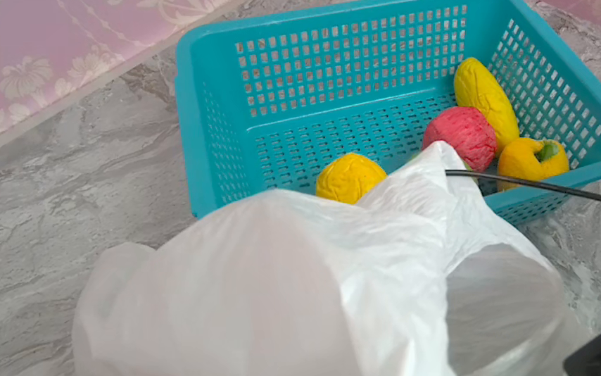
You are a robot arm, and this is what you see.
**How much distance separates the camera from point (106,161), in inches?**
20.6 in

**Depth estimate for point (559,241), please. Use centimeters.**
41.4 cm

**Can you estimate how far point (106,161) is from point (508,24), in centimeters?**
43.6 cm

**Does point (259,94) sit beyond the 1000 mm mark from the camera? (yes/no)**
no

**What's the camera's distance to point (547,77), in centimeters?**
43.0 cm

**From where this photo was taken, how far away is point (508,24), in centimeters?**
47.6 cm

